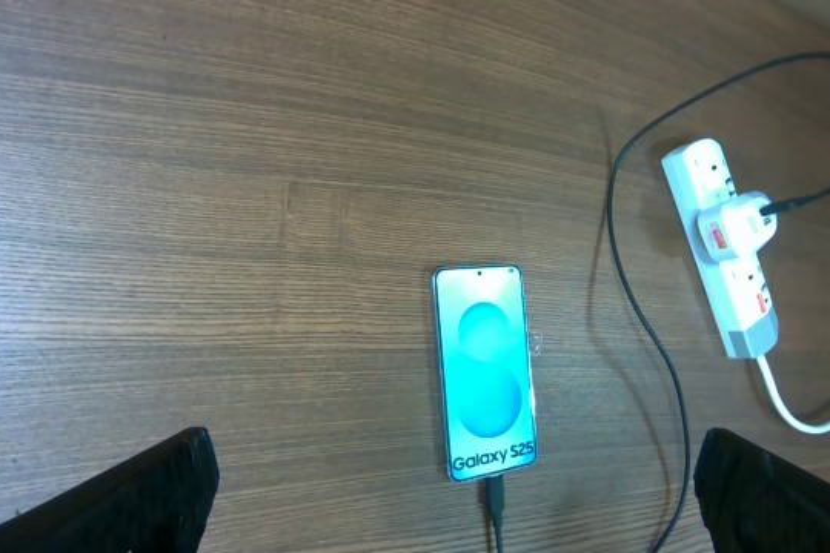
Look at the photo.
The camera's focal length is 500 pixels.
Q: What is the depth gap between the gripper fingertips and the phone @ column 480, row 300, along the approach direction only? Round it.
A: 24 cm
Q: How far must I translate sideways so my jaws align with the phone? Round it.
A: right 1 cm
